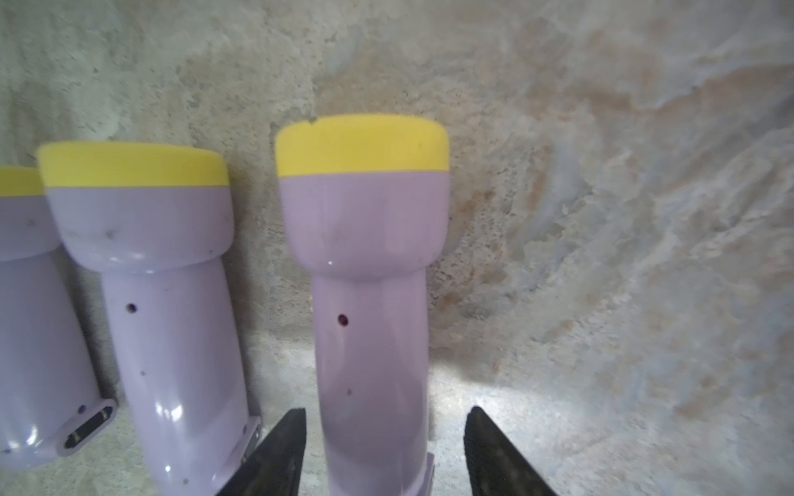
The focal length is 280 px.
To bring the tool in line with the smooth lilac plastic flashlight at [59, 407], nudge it left.
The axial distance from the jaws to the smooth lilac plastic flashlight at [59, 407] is 18 millimeters.
